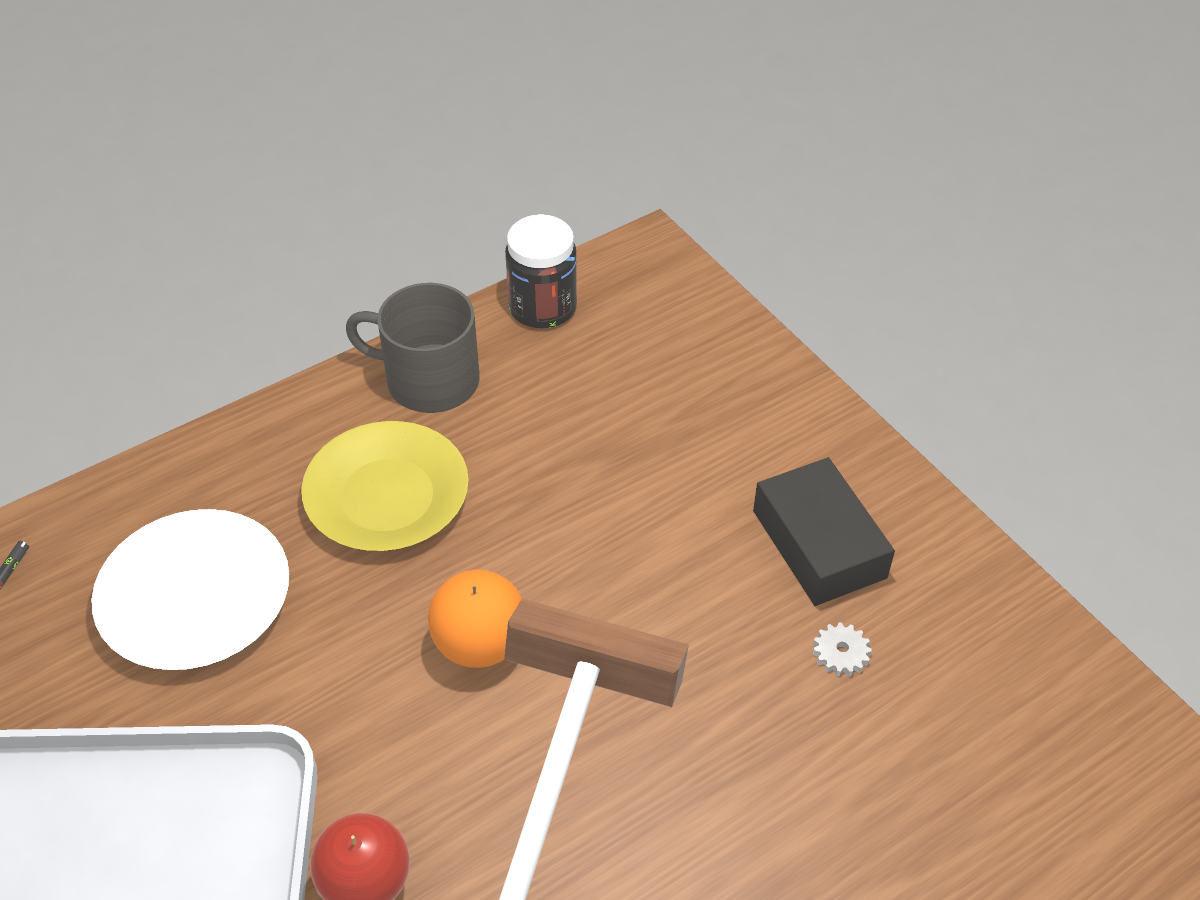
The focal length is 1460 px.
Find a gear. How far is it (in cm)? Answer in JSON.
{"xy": [838, 658], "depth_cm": 116.2}
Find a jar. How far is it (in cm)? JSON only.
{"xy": [541, 271], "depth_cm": 134.6}
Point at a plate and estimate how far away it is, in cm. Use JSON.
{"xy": [384, 485], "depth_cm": 127.7}
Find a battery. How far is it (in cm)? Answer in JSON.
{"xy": [12, 561], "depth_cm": 121.5}
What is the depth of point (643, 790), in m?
1.095
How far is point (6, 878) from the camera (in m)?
1.045
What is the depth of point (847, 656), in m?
1.163
